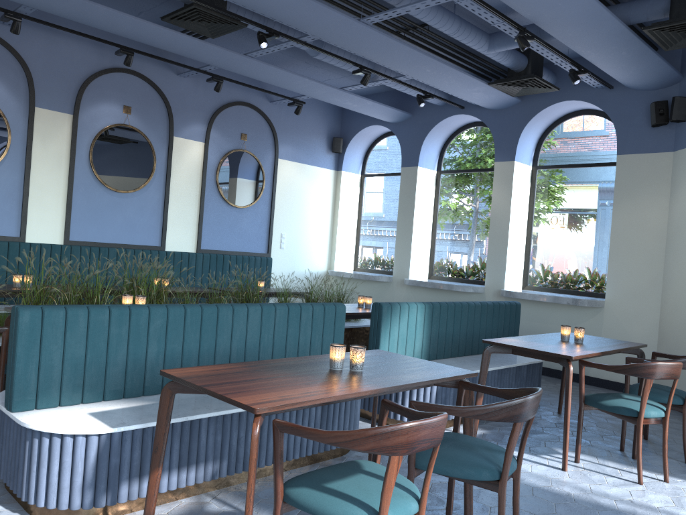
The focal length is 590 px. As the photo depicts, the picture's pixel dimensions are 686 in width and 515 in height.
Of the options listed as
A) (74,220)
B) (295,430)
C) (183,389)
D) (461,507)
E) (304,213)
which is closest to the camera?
(295,430)

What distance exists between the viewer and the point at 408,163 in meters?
9.00

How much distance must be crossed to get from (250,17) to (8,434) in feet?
15.3

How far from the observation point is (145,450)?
284 centimetres

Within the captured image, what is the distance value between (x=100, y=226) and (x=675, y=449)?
645cm

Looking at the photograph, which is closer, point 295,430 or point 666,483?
point 295,430

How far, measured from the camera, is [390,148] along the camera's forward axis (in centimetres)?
994

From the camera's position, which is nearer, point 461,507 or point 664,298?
point 461,507

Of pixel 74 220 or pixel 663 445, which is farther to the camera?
pixel 74 220

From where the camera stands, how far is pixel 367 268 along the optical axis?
1018 cm

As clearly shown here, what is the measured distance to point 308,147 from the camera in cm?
960

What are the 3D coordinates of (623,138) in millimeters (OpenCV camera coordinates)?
(3209, -1361, 6800)

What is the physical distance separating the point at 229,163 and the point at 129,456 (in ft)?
20.4

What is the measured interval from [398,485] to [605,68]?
541 centimetres

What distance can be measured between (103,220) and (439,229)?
15.7 feet

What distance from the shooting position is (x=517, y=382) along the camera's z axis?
5375mm

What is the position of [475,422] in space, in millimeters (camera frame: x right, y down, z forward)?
(984, 1228, 4419)

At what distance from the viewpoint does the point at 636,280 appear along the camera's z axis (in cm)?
663

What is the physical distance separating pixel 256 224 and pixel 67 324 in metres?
6.07

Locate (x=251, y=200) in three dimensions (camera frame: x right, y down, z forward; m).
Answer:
(-1.36, -0.84, 8.86)

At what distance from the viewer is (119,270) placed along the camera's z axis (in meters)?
7.43

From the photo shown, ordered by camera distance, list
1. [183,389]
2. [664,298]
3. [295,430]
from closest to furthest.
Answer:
1. [295,430]
2. [183,389]
3. [664,298]

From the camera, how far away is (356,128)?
983 centimetres
